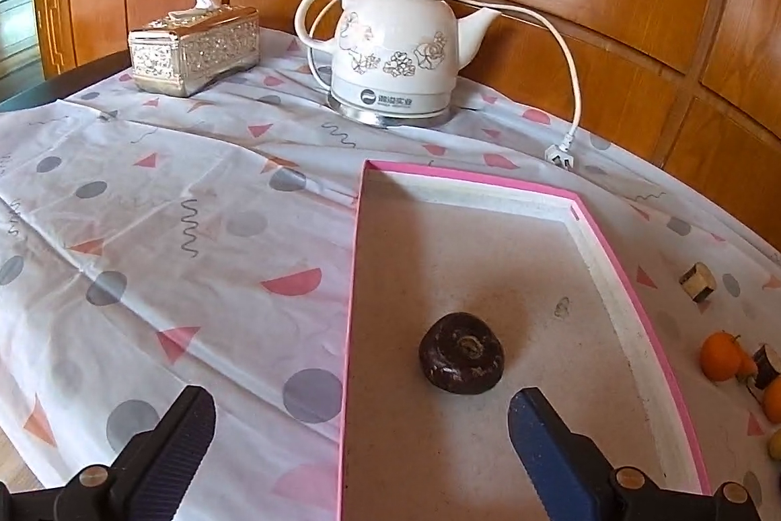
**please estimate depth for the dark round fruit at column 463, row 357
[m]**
0.194 m.

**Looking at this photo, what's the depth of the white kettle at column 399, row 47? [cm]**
38.0 cm.

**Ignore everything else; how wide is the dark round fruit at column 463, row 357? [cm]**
4.4 cm.

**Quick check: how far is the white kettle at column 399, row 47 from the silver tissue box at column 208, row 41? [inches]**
10.4 in.

